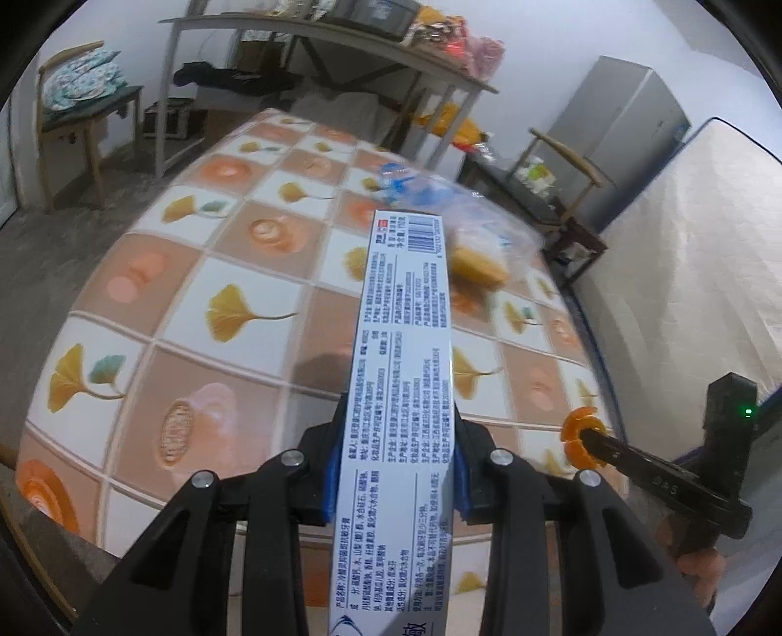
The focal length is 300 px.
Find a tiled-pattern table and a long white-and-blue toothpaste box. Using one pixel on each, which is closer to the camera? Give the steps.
Tiled-pattern table: pixel (195, 295), depth ≈ 19.4 cm
Long white-and-blue toothpaste box: pixel (407, 312), depth ≈ 11.1 cm
Compare the depths: 11.1 < 19.4
Closer: long white-and-blue toothpaste box
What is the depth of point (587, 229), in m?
1.238
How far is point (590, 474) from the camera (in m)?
0.062
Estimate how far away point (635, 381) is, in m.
1.146
